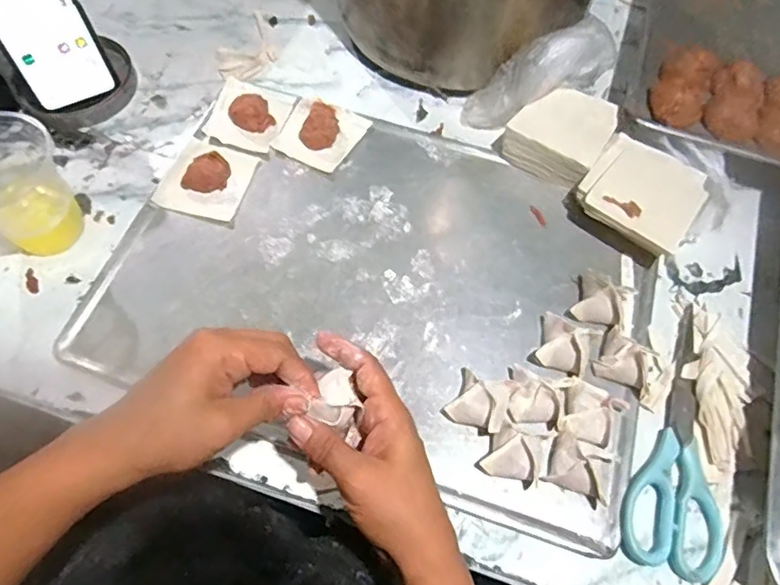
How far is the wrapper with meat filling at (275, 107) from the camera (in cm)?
55.5
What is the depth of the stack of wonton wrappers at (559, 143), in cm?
53.3
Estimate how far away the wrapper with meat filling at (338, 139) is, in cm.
54.6
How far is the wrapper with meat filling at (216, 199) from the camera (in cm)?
51.6
